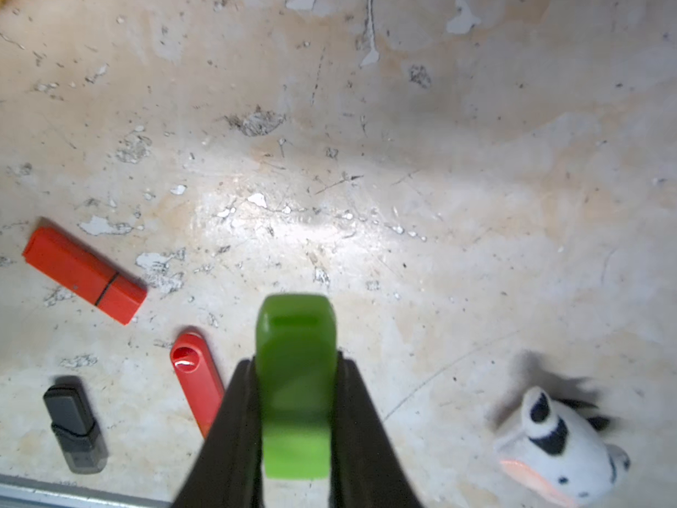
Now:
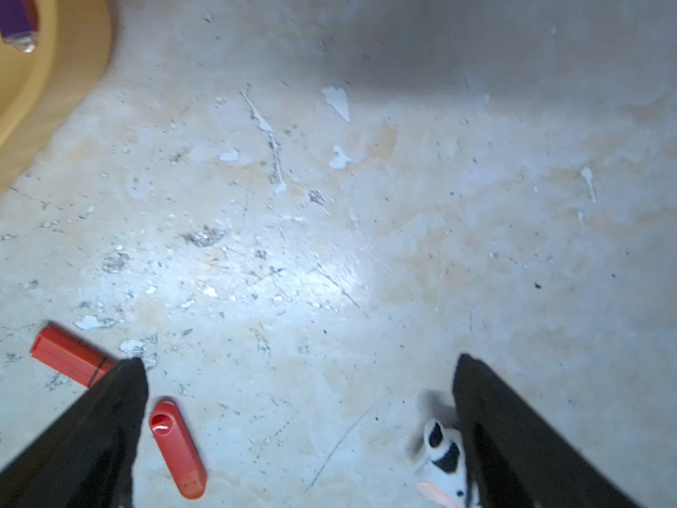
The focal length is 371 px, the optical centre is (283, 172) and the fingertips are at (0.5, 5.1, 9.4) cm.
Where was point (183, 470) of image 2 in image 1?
[208, 413]
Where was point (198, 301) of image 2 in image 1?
[240, 211]
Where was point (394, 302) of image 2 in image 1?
[504, 235]
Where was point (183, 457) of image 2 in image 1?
[209, 399]
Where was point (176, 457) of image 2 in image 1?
[201, 397]
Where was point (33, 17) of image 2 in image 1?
out of view
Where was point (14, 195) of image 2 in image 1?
out of view
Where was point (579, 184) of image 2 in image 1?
out of view
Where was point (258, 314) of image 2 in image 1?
[319, 234]
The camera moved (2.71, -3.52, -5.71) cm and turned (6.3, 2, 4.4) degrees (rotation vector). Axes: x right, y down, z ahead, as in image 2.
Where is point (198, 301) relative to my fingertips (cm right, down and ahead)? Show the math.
In image 1: (240, 211)
Lens distortion: small, but non-square pixels can throw off triangulation
Depth ≈ 21.7 cm
Right of the camera ≈ -5.0 cm
Down from the camera ≈ 7.1 cm
Offset = (right, down, depth) - fingertips = (-5.0, 7.1, 21.7) - (0.5, 5.1, 9.4) = (-5.5, 2.0, 12.3) cm
If I closed now, would that point be between the fingertips? no
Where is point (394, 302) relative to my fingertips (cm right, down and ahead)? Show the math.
In image 1: (504, 235)
Lens distortion: small
With the camera's turn undone = (504, 235) rotated by (-6.3, -2, -4.4) degrees = (497, 259)
Shift in x = 497 - 394 = 103 px
Pixels from centre = 497 - 283 = 214 px
Depth = (focal length · move right - pixels from centre · move ahead) / shift = (371 · 2.71 - 214 · (-5.71)) / 103 = (1005.41 - (-1221.94)) / 103 = 2227.35 / 103 = 21.6 cm
Right of the camera ≈ 6.5 cm
Down from the camera ≈ 7.1 cm
Offset = (right, down, depth) - fingertips = (6.5, 7.1, 21.6) - (0.5, 5.1, 9.4) = (6.0, 2.0, 12.2) cm
If I closed now, would that point be between the fingertips? no
